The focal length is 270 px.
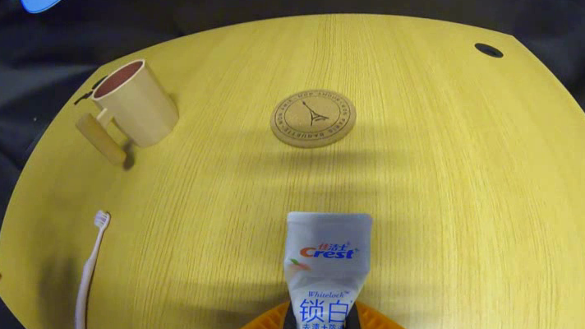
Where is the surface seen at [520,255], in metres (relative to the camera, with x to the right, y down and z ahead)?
(0.198, 0.084, 0.152)

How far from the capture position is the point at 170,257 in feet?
0.70

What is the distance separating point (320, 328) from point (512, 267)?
18.1 centimetres

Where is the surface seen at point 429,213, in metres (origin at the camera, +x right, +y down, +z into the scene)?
(0.115, 0.045, 0.197)

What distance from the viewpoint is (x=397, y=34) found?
1.271ft

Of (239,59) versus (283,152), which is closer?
(283,152)

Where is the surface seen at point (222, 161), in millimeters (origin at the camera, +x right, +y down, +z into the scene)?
(-74, -5, 271)

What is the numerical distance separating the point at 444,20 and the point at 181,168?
0.59 meters

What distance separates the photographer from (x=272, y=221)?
0.22 metres

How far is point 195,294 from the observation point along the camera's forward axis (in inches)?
7.44

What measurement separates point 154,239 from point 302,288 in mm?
181

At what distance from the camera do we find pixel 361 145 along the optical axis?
25.2 centimetres

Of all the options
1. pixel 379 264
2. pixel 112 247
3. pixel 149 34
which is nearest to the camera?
pixel 379 264

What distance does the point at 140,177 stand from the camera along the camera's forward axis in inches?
11.11

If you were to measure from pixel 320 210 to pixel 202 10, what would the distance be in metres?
0.55

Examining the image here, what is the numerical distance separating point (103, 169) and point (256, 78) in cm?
26.3

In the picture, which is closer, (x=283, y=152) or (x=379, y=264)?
(x=379, y=264)

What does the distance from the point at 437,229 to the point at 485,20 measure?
1.844 ft

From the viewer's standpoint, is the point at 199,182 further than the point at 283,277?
Yes

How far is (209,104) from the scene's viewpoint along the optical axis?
0.34 metres

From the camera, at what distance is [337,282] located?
0.388 feet

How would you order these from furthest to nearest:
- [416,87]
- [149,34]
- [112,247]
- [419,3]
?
1. [149,34]
2. [419,3]
3. [416,87]
4. [112,247]

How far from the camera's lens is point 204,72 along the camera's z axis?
0.40 metres
